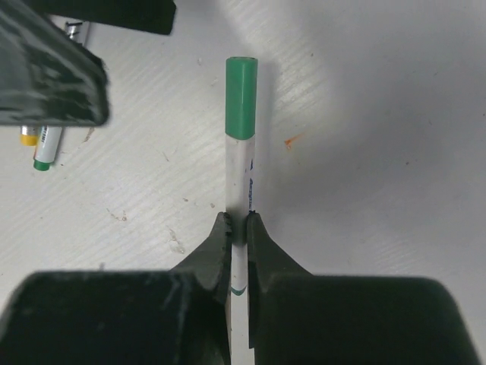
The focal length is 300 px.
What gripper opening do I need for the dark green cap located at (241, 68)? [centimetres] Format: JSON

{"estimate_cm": 1}

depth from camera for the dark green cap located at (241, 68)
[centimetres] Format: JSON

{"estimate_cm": 11}

